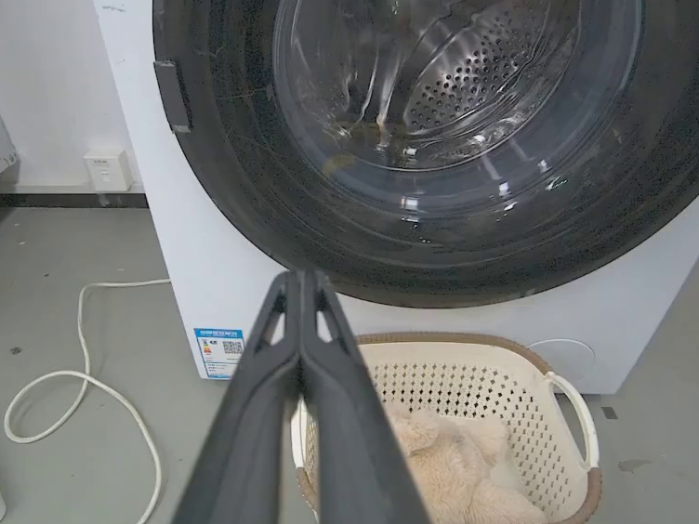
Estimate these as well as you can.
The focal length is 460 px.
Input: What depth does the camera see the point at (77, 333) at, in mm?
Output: 799 mm
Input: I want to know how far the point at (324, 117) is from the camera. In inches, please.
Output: 17.9 in
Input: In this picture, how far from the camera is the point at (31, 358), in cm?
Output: 75.4 cm
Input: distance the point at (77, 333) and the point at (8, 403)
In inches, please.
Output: 6.3 in
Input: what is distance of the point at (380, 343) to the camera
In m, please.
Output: 0.591 m
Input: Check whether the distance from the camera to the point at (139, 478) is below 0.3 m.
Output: No
